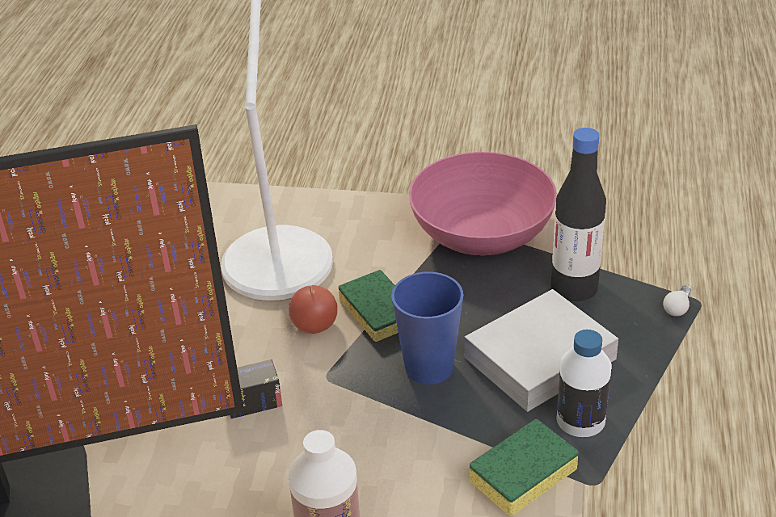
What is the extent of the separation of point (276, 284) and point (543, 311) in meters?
0.344

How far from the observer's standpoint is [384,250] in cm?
159.2

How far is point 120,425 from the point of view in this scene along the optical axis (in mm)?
1222

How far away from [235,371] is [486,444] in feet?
0.977

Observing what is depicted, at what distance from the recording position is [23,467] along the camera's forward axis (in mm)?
1302

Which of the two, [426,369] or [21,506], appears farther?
[426,369]

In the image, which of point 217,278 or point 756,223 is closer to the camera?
point 217,278

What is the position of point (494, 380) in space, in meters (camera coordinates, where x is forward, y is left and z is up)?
(1.385, -0.124, -0.143)

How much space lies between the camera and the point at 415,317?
1.313m

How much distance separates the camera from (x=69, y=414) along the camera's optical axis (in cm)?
119.5

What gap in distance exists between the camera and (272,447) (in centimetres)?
132.4

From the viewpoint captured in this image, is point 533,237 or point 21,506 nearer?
point 21,506

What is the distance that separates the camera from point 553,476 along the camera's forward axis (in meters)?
1.251

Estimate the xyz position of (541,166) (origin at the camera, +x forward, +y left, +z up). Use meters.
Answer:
(3.059, -0.398, 0.239)

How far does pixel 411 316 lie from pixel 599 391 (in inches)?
8.66

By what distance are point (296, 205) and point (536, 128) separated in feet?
5.351

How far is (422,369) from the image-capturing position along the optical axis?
54.09 inches
